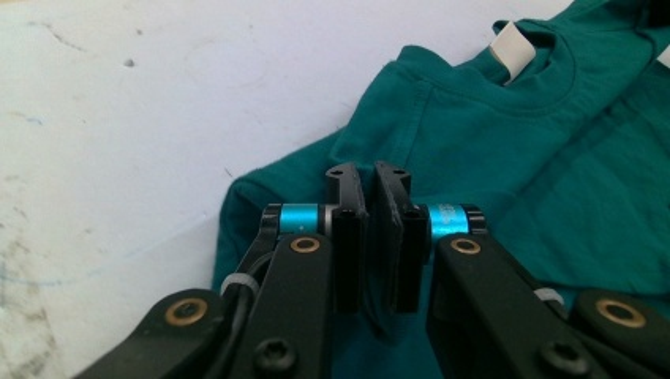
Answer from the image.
what depth is the spot at x=43, y=73 at
Roughly 18.0 centimetres.

What's the distance from my viewpoint to the spot at x=97, y=318?
Roughly 11.5 centimetres.

What's the camera depth reading for the spot at x=22, y=239?
Roughly 12.7 centimetres.

Is the gap between the camera and the spot at x=128, y=29 smaller than 9 centimetres?
No.

Given the spot at x=214, y=109 and the spot at x=296, y=310, return the one farther from the camera.
The spot at x=214, y=109.

